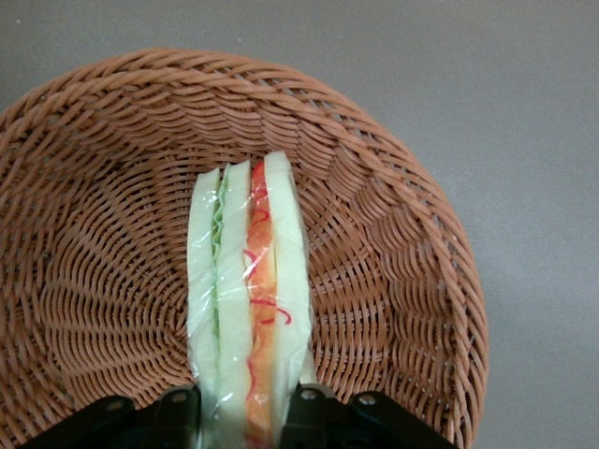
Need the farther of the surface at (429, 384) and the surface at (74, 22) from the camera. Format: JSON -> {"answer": "surface at (74, 22)"}
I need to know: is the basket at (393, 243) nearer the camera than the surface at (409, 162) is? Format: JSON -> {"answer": false}
